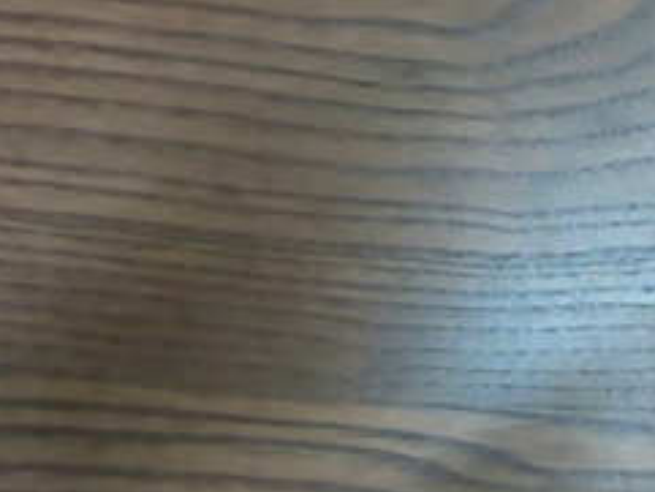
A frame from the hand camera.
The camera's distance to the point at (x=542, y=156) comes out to 222 mm.
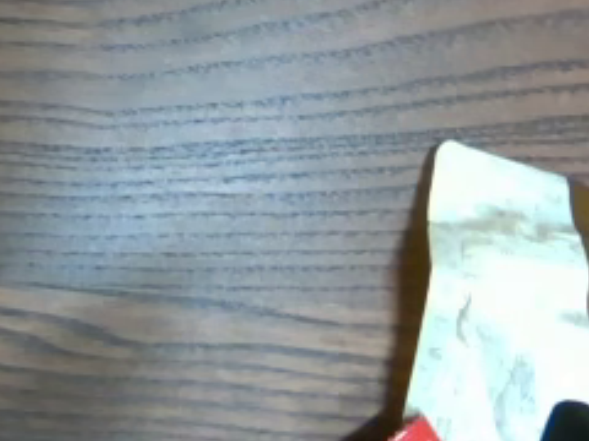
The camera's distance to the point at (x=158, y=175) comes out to 224 mm.
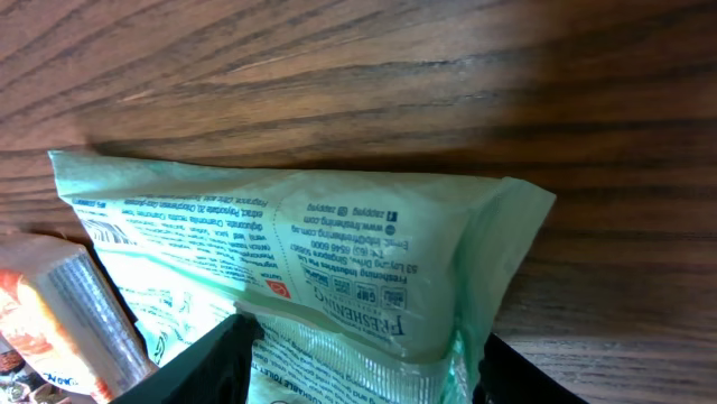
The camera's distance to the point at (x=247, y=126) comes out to 90 mm.
